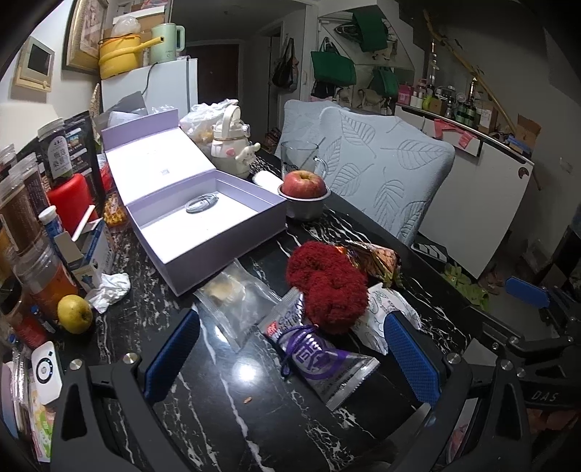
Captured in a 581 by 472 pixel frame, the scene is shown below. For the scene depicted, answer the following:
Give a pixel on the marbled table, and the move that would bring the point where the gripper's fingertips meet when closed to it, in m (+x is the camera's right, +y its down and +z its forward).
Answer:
[225, 399], offset (-0.062, 0.116, 0.043)

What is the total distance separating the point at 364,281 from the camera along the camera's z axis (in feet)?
0.709

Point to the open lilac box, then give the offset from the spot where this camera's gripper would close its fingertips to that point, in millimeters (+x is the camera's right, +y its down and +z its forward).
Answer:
[203,218], offset (-165, -88, 279)

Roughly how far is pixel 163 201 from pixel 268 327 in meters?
0.341

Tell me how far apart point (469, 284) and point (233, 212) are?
65.48 inches

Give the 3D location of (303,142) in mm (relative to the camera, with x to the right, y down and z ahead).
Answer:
(33, -250, 498)

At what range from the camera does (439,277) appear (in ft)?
1.037

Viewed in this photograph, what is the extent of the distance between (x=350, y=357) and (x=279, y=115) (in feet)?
9.347

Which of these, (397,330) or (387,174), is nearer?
(397,330)

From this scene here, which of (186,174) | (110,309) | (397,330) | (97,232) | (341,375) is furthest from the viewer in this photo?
(186,174)

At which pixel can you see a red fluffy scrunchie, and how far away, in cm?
(327, 287), 21.1 cm

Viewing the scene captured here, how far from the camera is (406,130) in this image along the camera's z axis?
19.43 inches

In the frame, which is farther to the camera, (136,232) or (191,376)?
(136,232)

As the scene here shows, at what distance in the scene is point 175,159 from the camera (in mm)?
442

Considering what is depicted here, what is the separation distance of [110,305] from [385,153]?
68.4 centimetres

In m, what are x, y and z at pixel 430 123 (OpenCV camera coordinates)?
(1.003, -0.871, 1.177)

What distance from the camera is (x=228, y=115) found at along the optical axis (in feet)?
1.391

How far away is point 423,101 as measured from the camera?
1.211 metres

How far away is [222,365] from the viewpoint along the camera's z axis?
0.203 metres

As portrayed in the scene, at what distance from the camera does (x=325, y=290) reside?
8.17 inches
